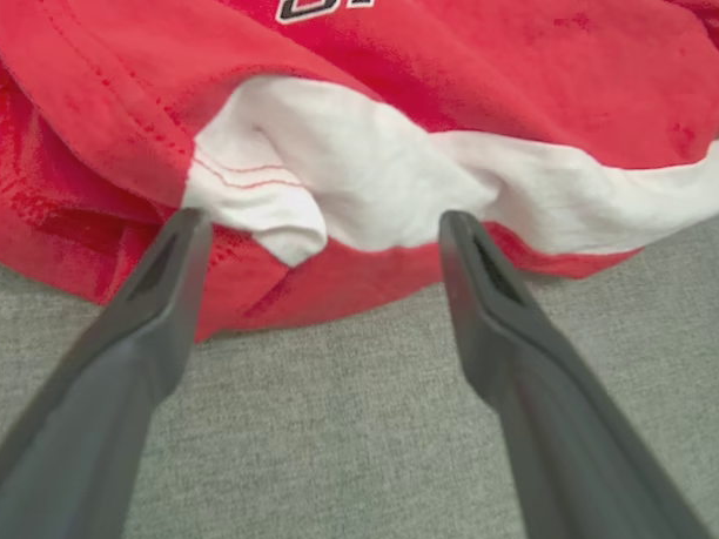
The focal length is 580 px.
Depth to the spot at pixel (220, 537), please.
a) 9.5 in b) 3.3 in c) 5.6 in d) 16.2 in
c)

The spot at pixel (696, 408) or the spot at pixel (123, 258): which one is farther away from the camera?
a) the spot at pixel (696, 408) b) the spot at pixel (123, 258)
a)

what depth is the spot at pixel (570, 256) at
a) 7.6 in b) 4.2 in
a)

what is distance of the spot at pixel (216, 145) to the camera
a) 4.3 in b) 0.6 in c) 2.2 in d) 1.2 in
a)

